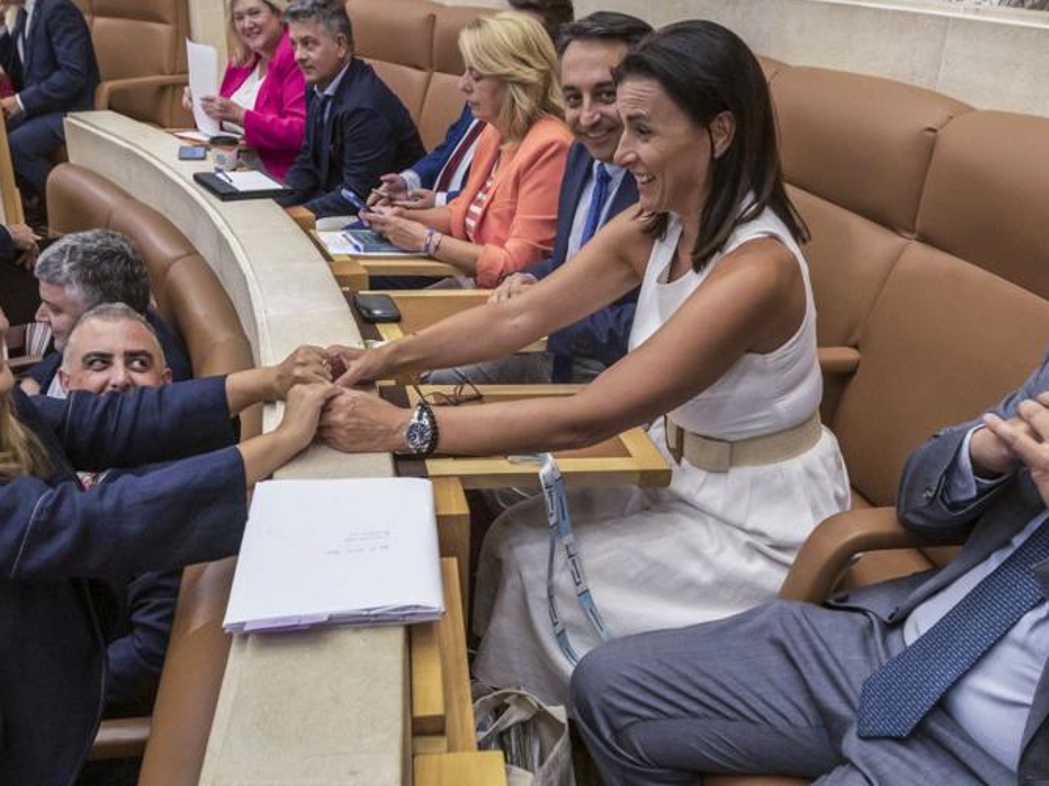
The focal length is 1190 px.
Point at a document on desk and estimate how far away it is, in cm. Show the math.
Position in the image: (335, 556)
Opposite edges: (230, 583), (437, 537)
Size in the image = √((437 − 230)² + (583 − 537)²) = 212 px
True size ≈ 21.1 cm
Distance from the camera = focal length × true size / size in the image = 1190 × 21.1 / 212 = 118.4 cm
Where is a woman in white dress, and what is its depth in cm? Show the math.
Position in the image: (664, 381)
Opposite edges: (551, 702), (744, 43)
Size in the image = √((744 − 551)² + (702 − 43)²) = 687 px
True size ≈ 93.3 cm
Distance from the camera = focal length × true size / size in the image = 1190 × 93.3 / 687 = 161.6 cm
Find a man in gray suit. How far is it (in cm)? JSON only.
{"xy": [962, 633], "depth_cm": 130.0}
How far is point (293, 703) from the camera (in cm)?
101.1
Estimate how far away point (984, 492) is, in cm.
135.1
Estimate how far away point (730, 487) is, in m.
1.63
